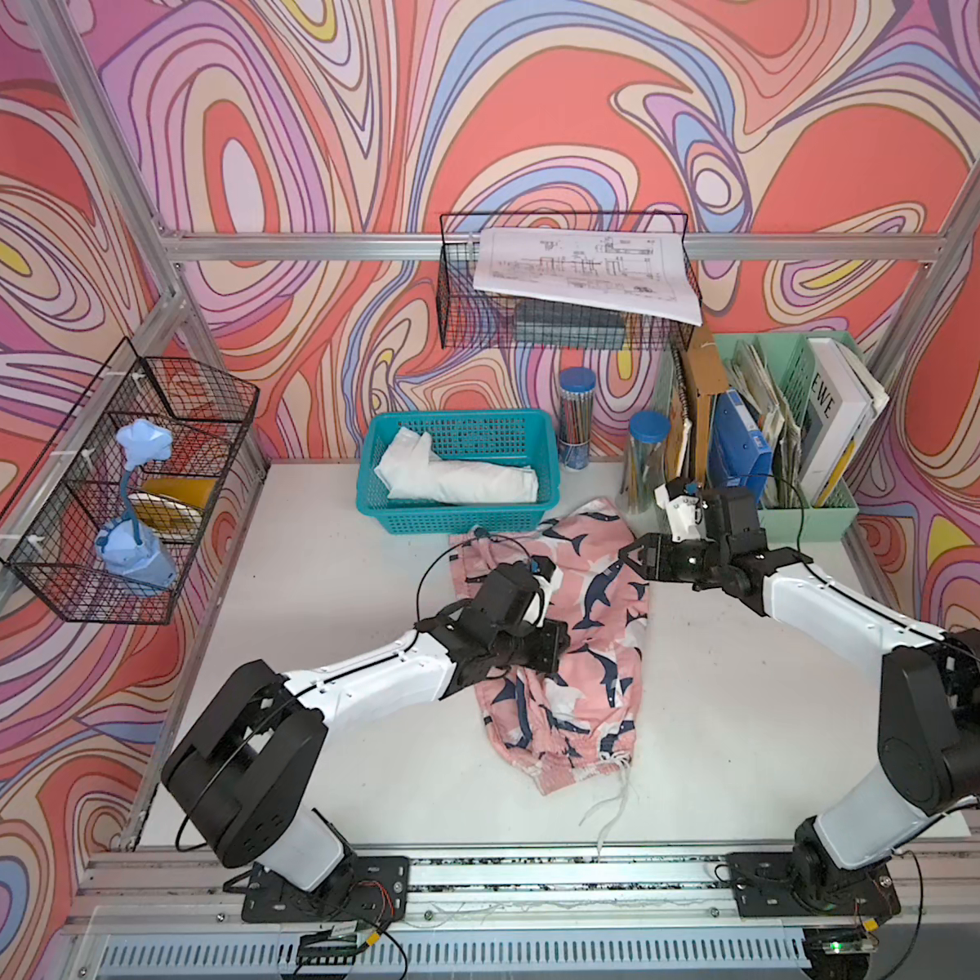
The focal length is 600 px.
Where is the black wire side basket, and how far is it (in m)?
(130, 505), 0.715 m
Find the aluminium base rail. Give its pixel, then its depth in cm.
(652, 916), 73.5 cm
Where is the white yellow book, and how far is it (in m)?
(847, 398), 0.944 m
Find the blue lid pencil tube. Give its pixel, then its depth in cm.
(577, 399), 109.3 cm
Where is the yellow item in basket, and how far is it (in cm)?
(175, 507), 71.8 cm
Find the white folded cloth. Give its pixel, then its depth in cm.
(409, 468), 111.7 cm
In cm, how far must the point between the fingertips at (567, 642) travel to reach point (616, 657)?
9.3
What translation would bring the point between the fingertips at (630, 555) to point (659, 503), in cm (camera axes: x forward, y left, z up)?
-5.9, -3.1, 7.9
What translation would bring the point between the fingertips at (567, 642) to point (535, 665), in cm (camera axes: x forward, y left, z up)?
-9.2, 5.0, -1.1
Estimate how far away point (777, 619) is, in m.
0.65
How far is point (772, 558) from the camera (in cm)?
67.6
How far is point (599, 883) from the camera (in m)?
0.76
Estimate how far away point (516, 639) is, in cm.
73.3
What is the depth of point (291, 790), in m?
0.45
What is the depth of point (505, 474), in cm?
109.4
